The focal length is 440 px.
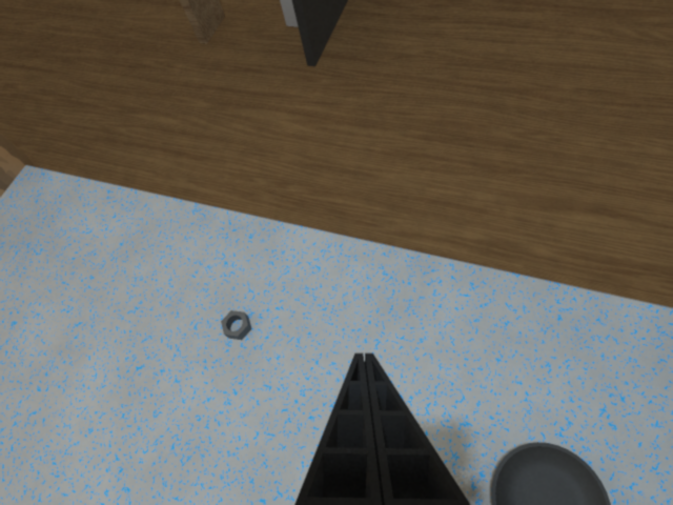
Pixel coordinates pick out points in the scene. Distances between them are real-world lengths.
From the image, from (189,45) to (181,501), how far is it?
1.896m

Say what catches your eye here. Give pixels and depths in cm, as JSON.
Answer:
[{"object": "nut", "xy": [230, 320], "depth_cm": 45.2}, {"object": "bowl", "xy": [546, 478], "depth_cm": 35.2}]

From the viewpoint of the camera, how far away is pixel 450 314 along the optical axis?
1.412 feet

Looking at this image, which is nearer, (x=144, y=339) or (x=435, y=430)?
(x=435, y=430)

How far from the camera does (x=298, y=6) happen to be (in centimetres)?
147.3

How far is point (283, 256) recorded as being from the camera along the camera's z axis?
488 millimetres

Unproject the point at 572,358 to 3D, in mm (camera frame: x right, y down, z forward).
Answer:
(213, 95, 395)

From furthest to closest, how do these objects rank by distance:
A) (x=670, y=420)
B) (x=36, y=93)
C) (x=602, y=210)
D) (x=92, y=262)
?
(x=36, y=93)
(x=602, y=210)
(x=92, y=262)
(x=670, y=420)

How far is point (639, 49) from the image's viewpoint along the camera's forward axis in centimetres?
149.0

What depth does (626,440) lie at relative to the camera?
36.0cm

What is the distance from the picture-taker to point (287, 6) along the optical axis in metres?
1.739

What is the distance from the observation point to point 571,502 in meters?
0.342

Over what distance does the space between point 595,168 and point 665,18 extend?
0.736 m

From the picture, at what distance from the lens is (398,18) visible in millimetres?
1748

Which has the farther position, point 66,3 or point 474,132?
point 66,3

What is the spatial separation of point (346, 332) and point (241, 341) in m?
0.108

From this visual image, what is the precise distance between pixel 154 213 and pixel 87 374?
0.651 ft

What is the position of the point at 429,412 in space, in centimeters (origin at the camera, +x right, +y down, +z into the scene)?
(8.3, 14.3, 39.1)
